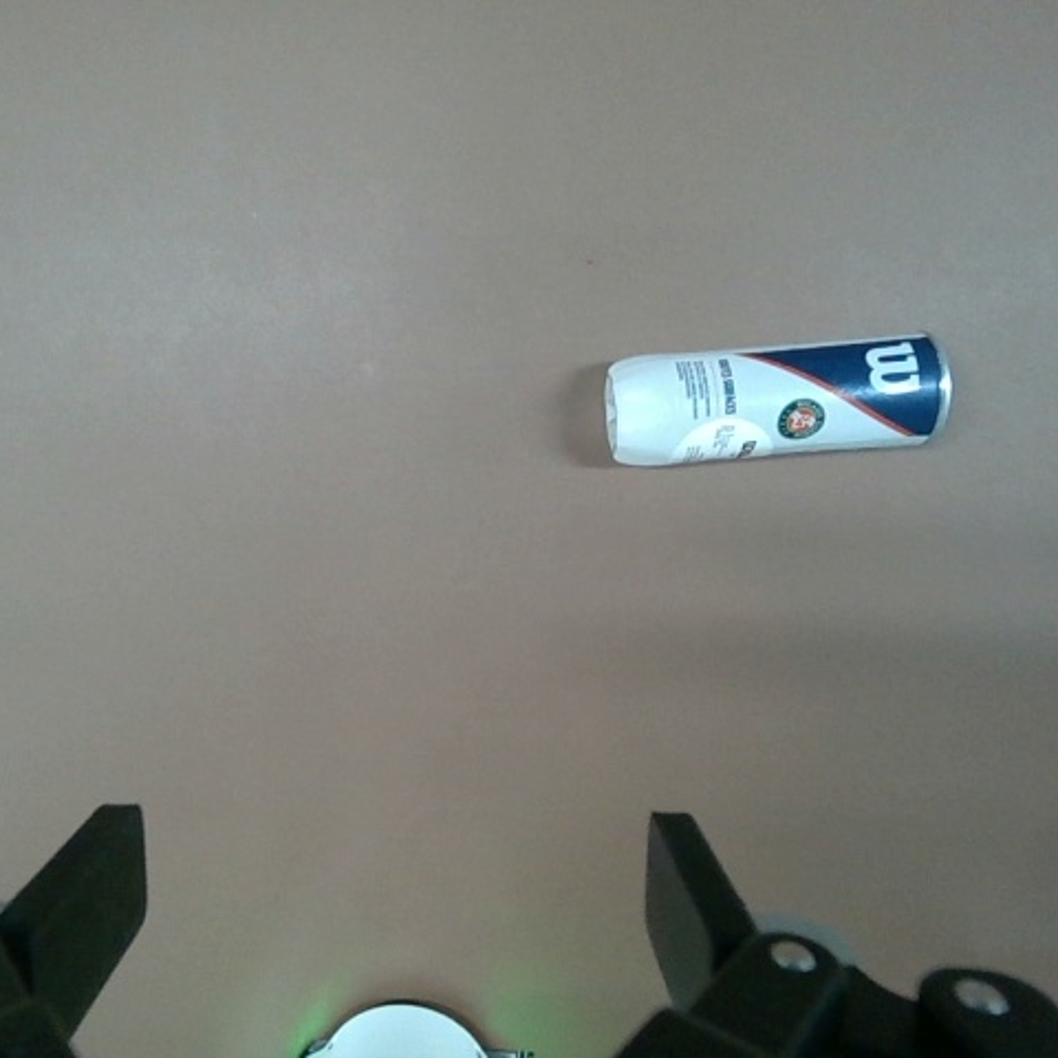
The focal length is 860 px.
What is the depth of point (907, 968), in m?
0.686
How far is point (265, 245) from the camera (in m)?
0.622
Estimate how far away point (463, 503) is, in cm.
64.5
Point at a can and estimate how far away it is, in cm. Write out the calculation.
Position in the image: (838, 395)
Edge pixels: (608, 414), (950, 387)
Size in pixels = sqrt((950 - 608)**2 + (414 - 387)**2) = 343 px
Physical size ~ 21.8 cm
Distance = focal length * physical size / size in pixels = 860 * 21.8 / 343 = 54.7 cm
